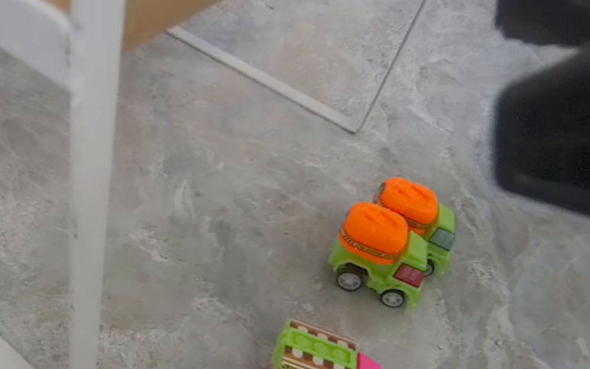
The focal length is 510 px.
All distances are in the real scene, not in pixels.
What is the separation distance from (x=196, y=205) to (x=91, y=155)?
20.5 cm

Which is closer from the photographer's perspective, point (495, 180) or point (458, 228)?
point (495, 180)

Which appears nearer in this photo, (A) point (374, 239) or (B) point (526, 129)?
(B) point (526, 129)

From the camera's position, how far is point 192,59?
1.355ft

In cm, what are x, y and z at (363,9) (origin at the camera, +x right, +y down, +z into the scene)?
(5.3, -15.1, 56.5)

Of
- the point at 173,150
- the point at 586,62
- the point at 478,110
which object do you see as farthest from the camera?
the point at 478,110

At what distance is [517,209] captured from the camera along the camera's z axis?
39.5 centimetres

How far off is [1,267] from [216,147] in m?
0.163

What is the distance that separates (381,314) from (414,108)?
206 millimetres

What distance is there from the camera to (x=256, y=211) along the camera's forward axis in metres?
0.313

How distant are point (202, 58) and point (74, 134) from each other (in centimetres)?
34.0

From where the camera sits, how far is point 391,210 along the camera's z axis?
301 mm

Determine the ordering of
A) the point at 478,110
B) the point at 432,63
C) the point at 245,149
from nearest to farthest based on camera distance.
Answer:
the point at 245,149 < the point at 478,110 < the point at 432,63

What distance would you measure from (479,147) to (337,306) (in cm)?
20.4

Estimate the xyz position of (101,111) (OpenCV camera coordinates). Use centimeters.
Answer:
(-3.6, -1.3, 9.4)

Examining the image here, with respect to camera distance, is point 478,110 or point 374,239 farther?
point 478,110

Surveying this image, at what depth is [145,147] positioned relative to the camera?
0.323 metres

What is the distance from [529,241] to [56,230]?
0.284 m

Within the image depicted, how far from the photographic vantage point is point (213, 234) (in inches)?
11.33

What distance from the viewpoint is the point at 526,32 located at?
0.486ft

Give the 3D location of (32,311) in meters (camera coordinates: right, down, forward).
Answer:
(-0.120, 0.054, 0.212)

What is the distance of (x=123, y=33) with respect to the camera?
0.094 metres

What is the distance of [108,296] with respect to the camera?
0.767 ft
